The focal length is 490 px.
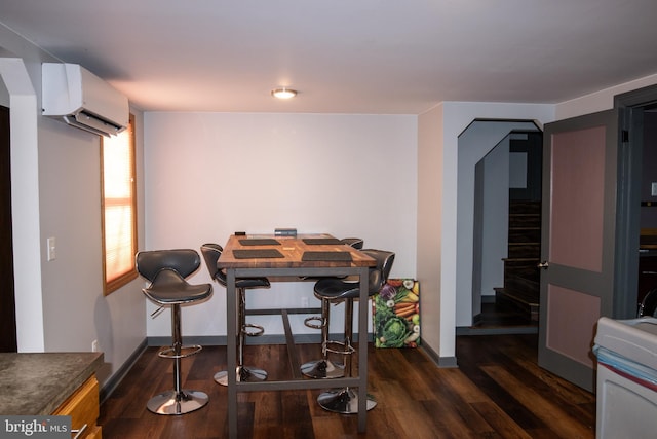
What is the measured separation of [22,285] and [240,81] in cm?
193

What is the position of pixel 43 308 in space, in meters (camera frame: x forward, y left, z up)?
(2.76, 1.59, -0.50)

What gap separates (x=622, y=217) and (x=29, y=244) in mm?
3894

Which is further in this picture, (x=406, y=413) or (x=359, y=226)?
(x=359, y=226)

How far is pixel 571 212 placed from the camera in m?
4.04

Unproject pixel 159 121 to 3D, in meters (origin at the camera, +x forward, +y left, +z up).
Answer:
(4.93, 1.69, 0.97)

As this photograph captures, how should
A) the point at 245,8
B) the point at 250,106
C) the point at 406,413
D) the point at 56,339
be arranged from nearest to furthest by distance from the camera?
1. the point at 245,8
2. the point at 56,339
3. the point at 406,413
4. the point at 250,106

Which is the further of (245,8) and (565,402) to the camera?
(565,402)

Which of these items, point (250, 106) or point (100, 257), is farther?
point (250, 106)

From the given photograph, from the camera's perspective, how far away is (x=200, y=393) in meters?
3.75

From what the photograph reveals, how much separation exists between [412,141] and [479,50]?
2366 millimetres

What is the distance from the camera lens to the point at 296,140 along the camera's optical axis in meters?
5.07

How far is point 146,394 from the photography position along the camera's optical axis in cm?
380

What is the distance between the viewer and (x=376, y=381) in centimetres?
407

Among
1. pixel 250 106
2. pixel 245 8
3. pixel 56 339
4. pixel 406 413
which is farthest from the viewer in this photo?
pixel 250 106

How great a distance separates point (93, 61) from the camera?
3.08m

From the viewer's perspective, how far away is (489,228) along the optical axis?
6.64m

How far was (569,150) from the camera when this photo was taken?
4.07 meters

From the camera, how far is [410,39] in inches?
103

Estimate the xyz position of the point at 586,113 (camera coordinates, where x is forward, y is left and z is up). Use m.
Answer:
(4.10, -2.15, 0.88)

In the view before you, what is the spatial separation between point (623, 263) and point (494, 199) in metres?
3.04

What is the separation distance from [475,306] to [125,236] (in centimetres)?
377

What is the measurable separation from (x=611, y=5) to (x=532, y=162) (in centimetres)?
499
